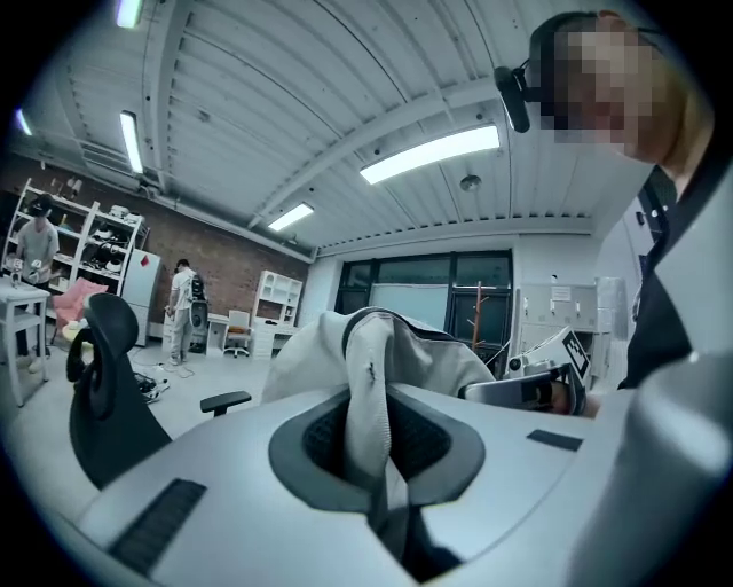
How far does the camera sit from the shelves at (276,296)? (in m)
approx. 3.96 m
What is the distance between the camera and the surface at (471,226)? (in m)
approx. 2.41 m
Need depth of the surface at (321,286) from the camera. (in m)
approx. 4.44 m
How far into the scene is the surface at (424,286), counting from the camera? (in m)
approx. 3.18 m
